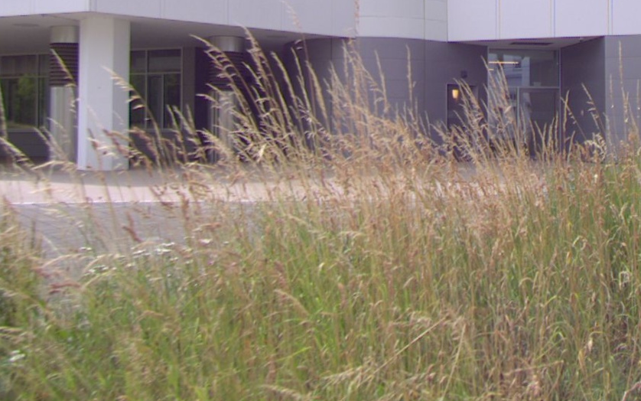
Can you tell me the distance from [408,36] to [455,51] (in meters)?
1.88

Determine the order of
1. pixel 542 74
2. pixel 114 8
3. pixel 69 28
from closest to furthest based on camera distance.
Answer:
pixel 114 8, pixel 69 28, pixel 542 74

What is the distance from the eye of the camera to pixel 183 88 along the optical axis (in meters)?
25.3

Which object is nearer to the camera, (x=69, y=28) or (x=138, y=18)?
(x=138, y=18)

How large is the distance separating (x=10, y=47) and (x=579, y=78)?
18673 mm

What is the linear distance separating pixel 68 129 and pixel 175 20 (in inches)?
156

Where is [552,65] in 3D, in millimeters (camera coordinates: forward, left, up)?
(25211, -8054, 4454)

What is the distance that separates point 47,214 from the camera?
972 cm

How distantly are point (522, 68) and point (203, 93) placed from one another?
12.1 m

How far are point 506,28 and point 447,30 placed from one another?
183 cm

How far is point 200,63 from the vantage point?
25253mm

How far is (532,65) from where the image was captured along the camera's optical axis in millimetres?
27336

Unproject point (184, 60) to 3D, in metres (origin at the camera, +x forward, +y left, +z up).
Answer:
(25.18, 4.33, 4.39)

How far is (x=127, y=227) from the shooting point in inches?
343

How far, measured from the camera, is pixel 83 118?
1899cm

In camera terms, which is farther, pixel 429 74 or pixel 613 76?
pixel 429 74

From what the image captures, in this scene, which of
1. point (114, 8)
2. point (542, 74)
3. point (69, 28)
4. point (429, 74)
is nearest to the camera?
point (114, 8)

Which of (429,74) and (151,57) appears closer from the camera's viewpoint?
(429,74)

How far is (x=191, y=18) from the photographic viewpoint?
18.8 meters

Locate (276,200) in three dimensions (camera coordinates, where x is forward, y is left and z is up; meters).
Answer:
(10.89, 0.57, 0.02)

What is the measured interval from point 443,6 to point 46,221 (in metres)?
15.7

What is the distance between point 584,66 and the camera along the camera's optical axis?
22064mm

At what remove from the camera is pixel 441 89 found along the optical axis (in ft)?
73.5
